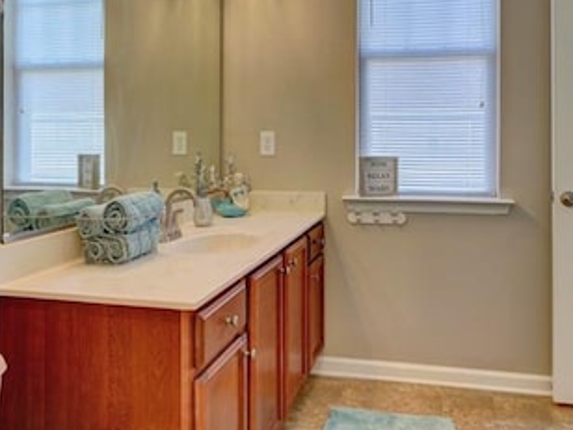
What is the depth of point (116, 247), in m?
1.578
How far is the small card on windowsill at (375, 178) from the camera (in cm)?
261.9
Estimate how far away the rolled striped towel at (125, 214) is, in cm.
157.6
